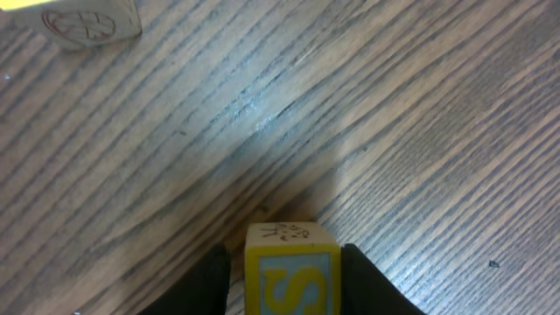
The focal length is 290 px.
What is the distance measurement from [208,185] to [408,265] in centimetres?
9.0

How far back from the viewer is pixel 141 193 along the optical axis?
11.3 cm

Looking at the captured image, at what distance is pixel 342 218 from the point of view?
11.9 centimetres

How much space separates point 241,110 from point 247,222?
4.6cm

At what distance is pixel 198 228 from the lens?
0.12 m

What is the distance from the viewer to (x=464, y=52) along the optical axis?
0.12 m

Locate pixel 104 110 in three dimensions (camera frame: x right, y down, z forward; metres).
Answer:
(-0.070, -0.019, 0.113)

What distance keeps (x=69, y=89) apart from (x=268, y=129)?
0.263 ft

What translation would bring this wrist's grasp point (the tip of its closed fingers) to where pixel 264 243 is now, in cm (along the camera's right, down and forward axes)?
(-0.4, -0.9, -1.1)

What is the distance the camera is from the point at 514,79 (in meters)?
0.12

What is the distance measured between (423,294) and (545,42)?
4.89 inches

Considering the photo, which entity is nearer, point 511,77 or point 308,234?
point 308,234

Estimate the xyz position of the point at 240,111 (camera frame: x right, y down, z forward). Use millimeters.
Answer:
(-17, -19, 116)

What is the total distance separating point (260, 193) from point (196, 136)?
0.04 meters

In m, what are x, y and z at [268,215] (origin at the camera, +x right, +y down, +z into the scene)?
(-0.005, 0.023, 0.117)

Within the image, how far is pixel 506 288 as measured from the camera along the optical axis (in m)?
0.12

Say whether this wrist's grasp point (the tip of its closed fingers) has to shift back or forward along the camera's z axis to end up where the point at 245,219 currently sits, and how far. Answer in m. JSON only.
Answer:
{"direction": "forward", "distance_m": 0.021}

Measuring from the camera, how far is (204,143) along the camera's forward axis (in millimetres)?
115

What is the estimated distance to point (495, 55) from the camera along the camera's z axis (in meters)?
0.12

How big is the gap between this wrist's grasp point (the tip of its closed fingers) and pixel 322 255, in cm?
1.9

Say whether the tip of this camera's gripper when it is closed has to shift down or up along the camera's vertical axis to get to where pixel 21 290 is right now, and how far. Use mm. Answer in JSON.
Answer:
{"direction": "down", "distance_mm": 18}

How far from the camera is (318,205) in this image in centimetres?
11.8

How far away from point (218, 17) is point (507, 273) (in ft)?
0.54
